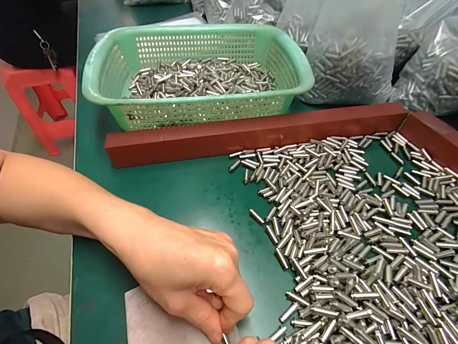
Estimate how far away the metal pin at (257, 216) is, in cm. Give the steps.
Edge pixels: (249, 209), (263, 224)
Actual size ~ 2.2 cm
Size in the image = sqrt((263 - 249)**2 + (224 - 209)**2) = 21 px
Focal length ~ 250 px
Depth = focal length * actual size / size in the image = 250 * 2.2 / 21 = 26.2 cm
